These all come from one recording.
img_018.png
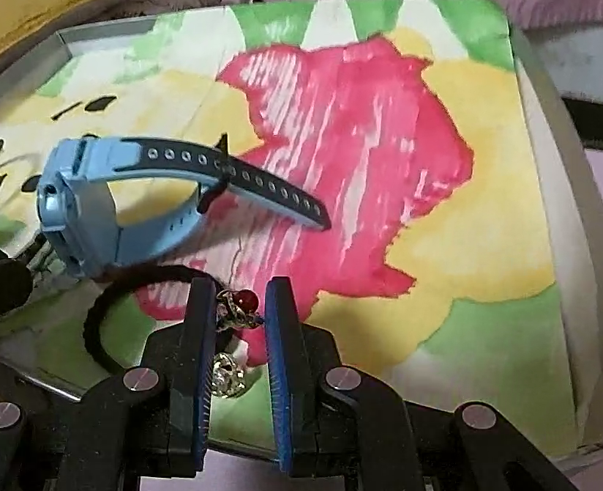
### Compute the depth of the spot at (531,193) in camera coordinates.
180 millimeters.

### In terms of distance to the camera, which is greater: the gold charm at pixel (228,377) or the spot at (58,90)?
The spot at (58,90).

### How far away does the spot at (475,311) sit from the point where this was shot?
150 millimeters.

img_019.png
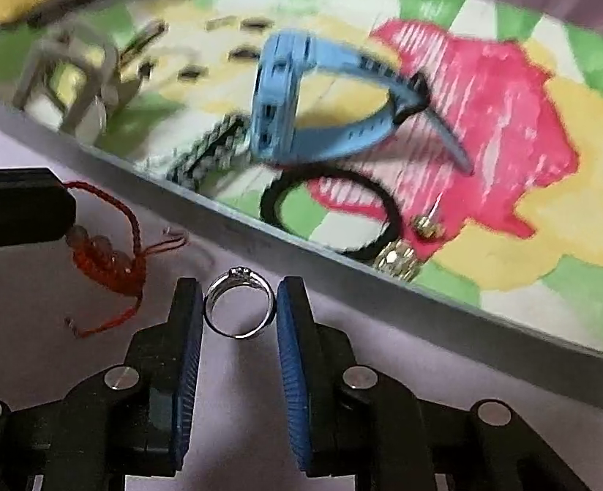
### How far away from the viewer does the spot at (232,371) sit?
142 millimeters.

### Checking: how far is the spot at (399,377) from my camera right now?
144 millimeters.

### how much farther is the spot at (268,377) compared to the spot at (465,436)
65 millimeters.

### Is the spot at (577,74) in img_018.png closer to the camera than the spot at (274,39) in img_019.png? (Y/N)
N.

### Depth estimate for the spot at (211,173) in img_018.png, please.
147 millimeters.

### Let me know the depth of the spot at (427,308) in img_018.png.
153 millimeters.

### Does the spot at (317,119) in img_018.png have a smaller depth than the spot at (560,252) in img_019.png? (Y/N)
N.

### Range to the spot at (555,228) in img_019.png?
185 millimeters.

